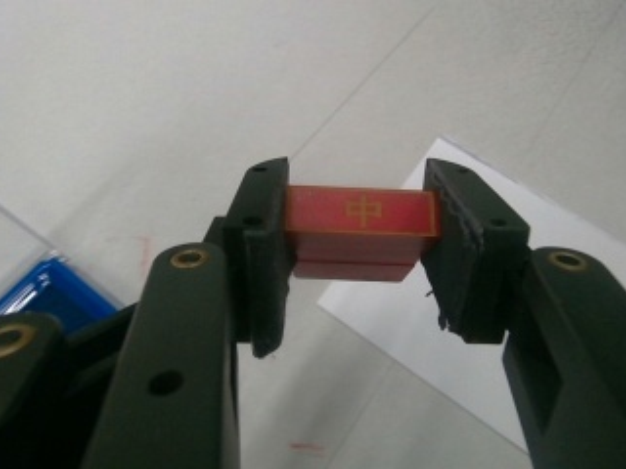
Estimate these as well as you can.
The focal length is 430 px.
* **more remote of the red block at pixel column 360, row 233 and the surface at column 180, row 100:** The surface at column 180, row 100
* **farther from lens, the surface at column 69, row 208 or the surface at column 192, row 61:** The surface at column 192, row 61
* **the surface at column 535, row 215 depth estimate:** 7.8 in
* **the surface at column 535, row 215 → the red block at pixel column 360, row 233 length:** 5.4 in
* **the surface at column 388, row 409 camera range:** 6.4 in
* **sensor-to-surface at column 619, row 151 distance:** 8.5 in
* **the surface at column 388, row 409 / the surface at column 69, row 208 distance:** 6.4 in
